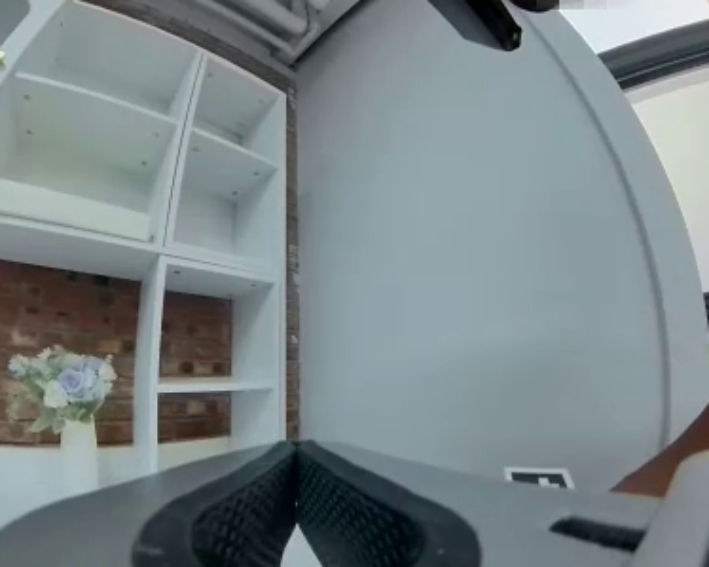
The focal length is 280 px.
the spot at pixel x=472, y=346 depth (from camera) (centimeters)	71.8
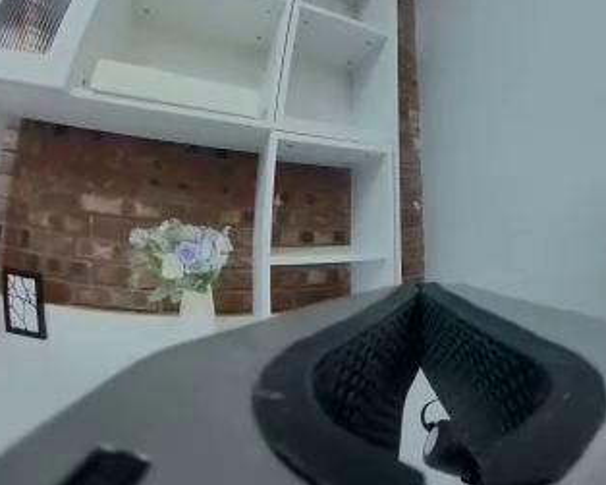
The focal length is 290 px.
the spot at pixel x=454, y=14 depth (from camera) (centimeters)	77.9
